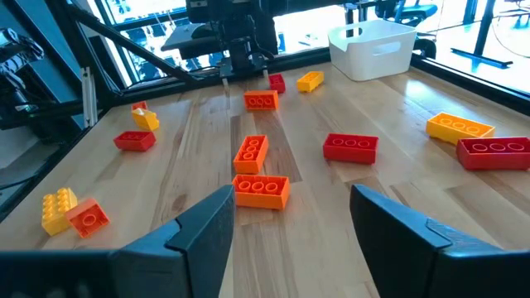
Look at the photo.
Compute the real length of the red block near (352, 148).
(A) 3.0 cm
(B) 6.2 cm
(C) 1.4 cm
B
Looking at this photo, what's the depth of the orange block near (262, 190)?
(A) 50.1 cm
(B) 29.6 cm
B
